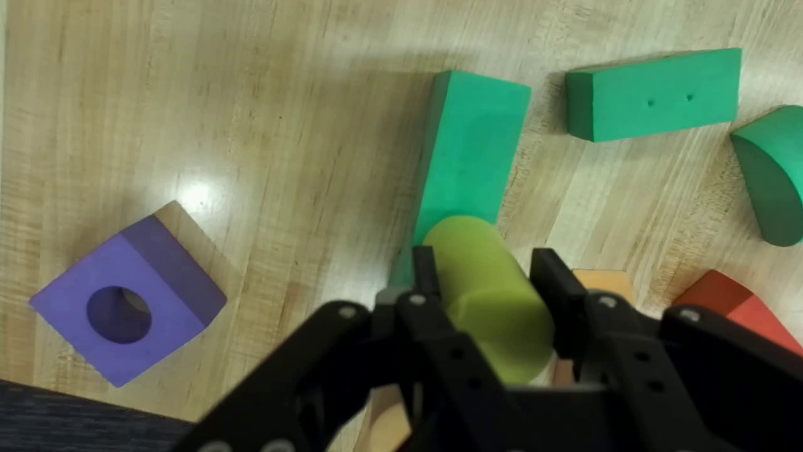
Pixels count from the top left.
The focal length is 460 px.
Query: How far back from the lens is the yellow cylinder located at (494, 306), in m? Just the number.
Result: 0.143
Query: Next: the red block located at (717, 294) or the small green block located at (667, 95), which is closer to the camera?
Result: small green block
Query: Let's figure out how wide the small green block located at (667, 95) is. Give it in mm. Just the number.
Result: 37
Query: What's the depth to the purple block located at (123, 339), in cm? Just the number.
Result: 28.2
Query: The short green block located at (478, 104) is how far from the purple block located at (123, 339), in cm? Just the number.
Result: 25.1
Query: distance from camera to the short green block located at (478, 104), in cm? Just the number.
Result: 20.2
